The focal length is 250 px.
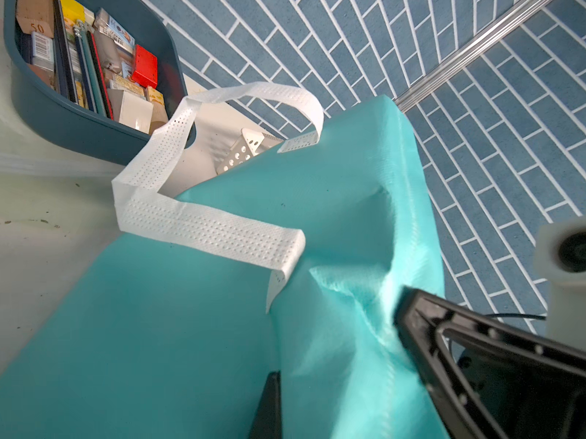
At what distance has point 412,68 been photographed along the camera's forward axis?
708 millimetres

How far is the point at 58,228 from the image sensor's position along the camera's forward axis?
0.681 feet

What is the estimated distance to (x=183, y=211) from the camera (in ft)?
0.358

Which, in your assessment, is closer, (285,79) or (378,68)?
(285,79)

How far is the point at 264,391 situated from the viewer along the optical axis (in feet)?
0.259

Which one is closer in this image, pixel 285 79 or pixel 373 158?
pixel 373 158

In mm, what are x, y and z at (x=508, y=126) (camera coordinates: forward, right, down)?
(643, 531, -213)

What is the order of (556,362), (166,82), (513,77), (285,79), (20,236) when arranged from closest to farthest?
(556,362) < (20,236) < (166,82) < (285,79) < (513,77)

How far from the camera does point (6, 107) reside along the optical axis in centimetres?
22.0

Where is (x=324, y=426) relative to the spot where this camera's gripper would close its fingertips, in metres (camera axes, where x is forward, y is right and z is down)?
(-0.037, 0.011, -0.011)

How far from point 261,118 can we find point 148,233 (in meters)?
0.608

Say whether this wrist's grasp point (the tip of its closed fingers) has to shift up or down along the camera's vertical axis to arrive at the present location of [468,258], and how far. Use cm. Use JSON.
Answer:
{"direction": "down", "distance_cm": 3.8}

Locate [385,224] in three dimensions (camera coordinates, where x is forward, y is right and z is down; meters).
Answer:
(0.091, 0.033, 0.002)

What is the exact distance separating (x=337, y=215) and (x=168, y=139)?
0.111 m

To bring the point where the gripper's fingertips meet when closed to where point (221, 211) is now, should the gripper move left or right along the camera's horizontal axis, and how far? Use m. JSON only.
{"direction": "left", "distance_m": 0.028}

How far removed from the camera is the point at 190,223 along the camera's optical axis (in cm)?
10.6

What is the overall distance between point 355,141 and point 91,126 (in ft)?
0.789

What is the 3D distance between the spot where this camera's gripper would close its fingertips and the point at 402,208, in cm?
7.5

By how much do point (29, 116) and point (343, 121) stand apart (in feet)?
0.883

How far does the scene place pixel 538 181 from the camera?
0.591m

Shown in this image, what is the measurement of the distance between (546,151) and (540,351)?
28.82 inches

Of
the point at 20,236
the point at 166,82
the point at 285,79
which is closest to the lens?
the point at 20,236

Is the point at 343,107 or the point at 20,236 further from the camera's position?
the point at 343,107

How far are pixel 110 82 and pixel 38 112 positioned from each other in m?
0.112

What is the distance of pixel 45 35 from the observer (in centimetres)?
26.2

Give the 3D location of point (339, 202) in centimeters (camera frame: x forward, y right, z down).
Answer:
(10.8, 2.0, -0.6)

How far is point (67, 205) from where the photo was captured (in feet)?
0.724
